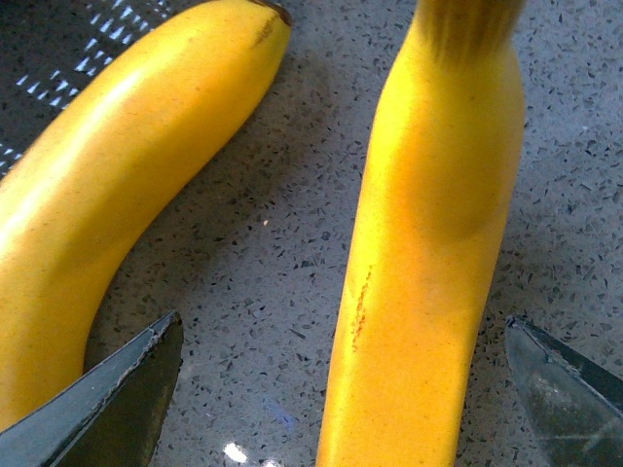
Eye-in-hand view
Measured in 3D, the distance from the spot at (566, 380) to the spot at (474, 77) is 62 mm.
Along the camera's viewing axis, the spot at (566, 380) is 77 mm out.
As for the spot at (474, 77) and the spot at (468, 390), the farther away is the spot at (468, 390).
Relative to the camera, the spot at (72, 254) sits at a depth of 114 mm.
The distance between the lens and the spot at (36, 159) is 109 mm.
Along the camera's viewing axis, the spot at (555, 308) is 127 mm out.
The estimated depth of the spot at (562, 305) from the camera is 127 mm.
